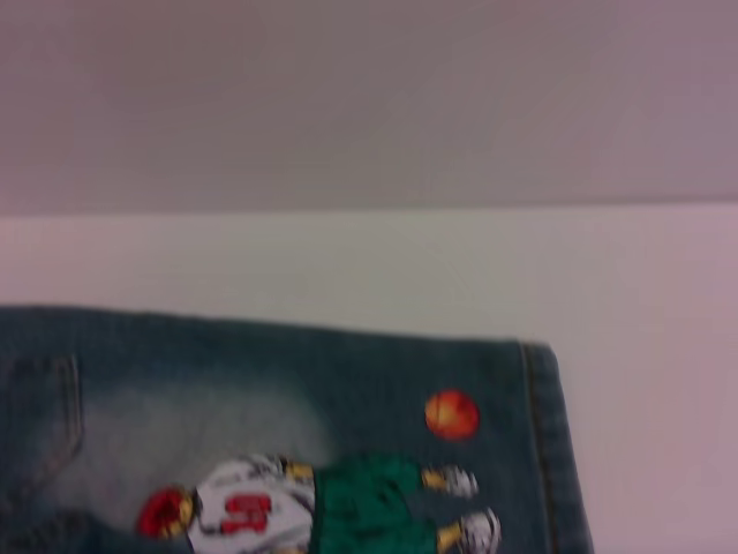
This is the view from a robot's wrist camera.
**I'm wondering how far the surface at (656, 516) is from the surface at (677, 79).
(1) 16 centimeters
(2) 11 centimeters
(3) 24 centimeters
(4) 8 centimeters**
3

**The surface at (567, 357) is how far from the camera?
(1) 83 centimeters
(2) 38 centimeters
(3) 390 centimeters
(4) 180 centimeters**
2

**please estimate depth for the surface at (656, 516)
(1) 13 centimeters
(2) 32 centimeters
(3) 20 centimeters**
2

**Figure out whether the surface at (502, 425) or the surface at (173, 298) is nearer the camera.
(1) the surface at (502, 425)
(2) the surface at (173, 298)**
1

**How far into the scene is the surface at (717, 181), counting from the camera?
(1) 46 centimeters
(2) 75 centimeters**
1

